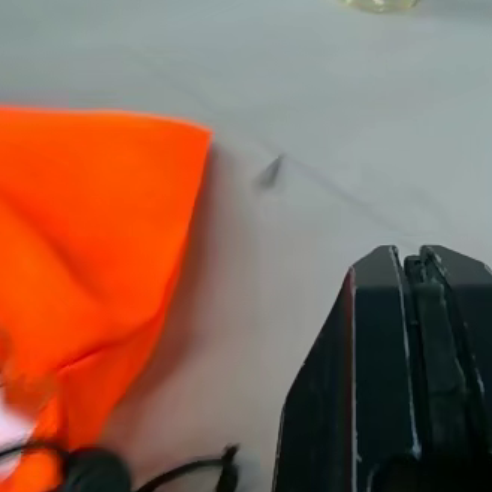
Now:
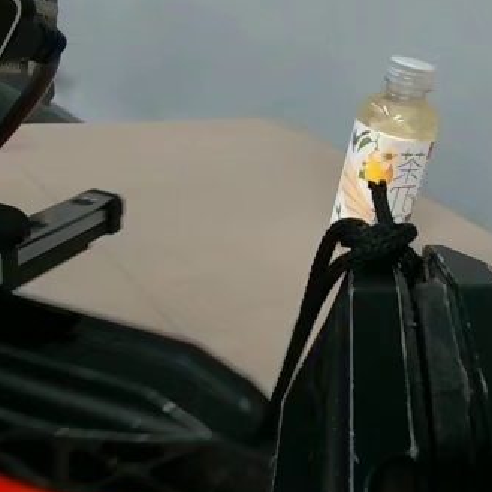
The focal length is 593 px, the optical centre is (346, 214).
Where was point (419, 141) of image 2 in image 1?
out of view
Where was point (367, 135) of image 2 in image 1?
out of view
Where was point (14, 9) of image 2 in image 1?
out of view
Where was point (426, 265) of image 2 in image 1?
on the gripper
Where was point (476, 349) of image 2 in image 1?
on the gripper
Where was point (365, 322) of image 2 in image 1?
on the gripper
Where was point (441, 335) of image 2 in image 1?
on the gripper
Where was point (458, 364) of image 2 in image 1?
on the gripper
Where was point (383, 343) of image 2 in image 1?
on the gripper
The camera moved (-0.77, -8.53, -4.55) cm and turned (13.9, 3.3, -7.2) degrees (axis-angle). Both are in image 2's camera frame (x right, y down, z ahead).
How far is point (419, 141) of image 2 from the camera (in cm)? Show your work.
Same point in image 1: out of view, so can't triangulate
Depth ≈ 47.1 cm
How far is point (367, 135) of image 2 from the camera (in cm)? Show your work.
Same point in image 1: out of view, so can't triangulate
Depth ≈ 47.7 cm
